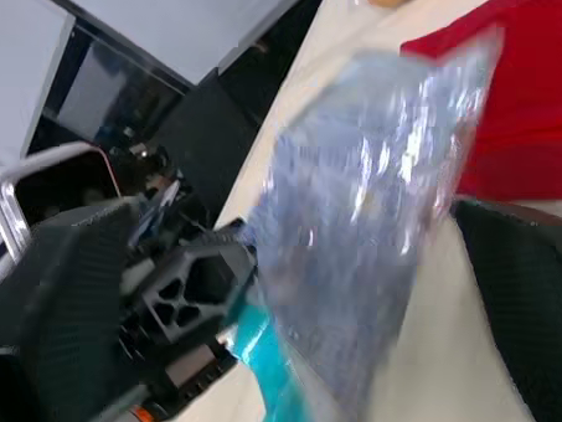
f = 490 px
Q1. From where this photo was taken, how far away is pixel (545, 288)? Tell me briefly.
A1. It's about 7.6 centimetres away.

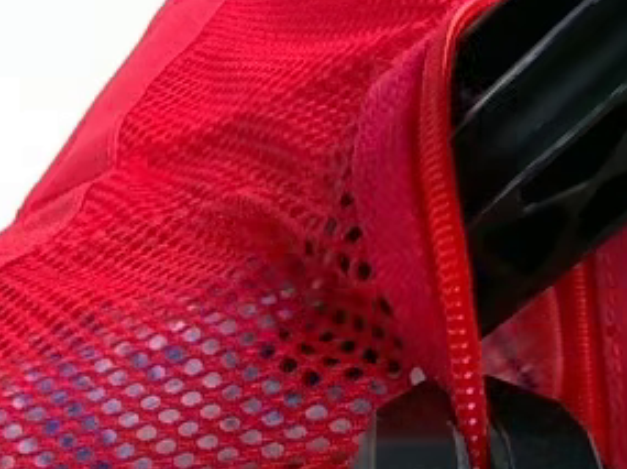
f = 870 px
Q2. From where this photo was taken, how far away is pixel (575, 293)? Tell me briefly.
A2. It's about 12.1 centimetres away.

